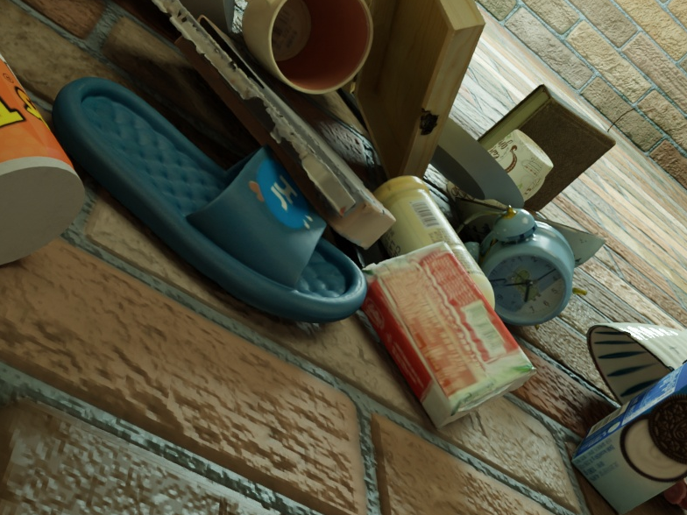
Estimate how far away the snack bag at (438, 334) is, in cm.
53.5
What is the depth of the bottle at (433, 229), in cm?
62.1
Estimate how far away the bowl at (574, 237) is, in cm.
79.6
